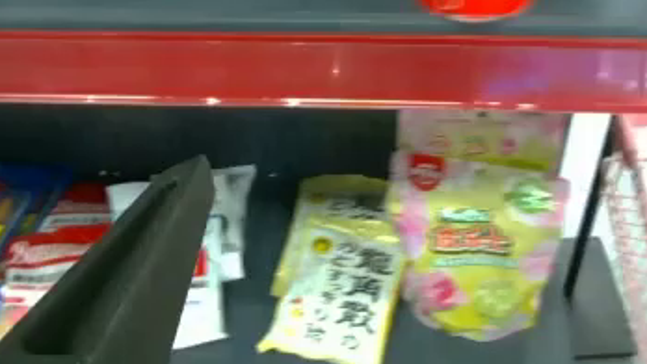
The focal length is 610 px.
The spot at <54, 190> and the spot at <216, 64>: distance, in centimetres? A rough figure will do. 60
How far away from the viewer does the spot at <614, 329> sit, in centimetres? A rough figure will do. 116
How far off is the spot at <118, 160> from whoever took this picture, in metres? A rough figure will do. 0.87
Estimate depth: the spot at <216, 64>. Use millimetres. 349
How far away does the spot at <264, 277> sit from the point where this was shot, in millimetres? 736
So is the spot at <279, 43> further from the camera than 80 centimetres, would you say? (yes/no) no
